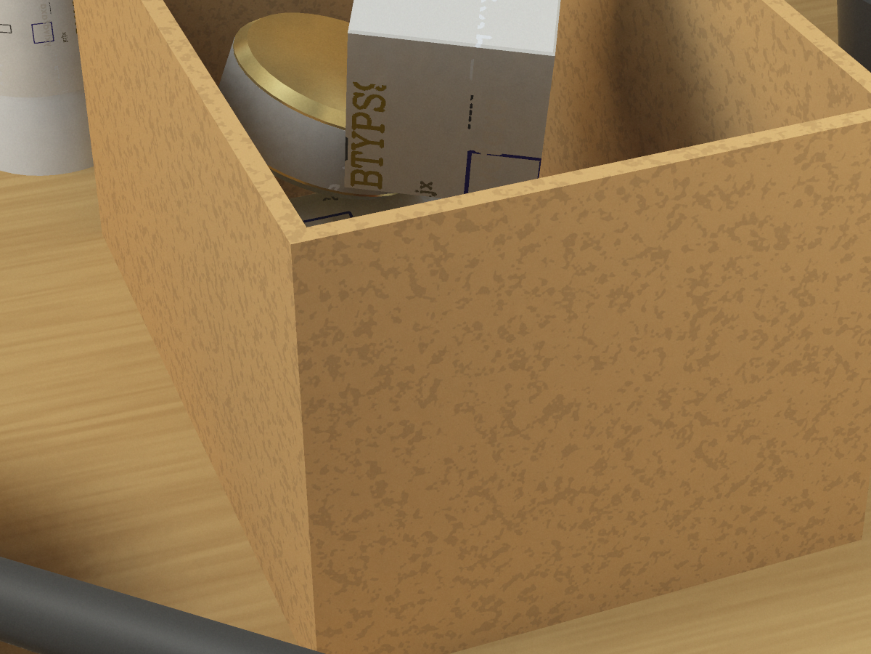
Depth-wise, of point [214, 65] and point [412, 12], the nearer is point [412, 12].
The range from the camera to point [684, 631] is seventy centimetres.
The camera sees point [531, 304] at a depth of sixty-three centimetres.
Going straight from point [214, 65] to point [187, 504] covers twenty-one centimetres.
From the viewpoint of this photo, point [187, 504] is seventy-six centimetres away.
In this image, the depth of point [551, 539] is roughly sixty-nine centimetres.
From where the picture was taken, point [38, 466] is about seventy-eight centimetres away.
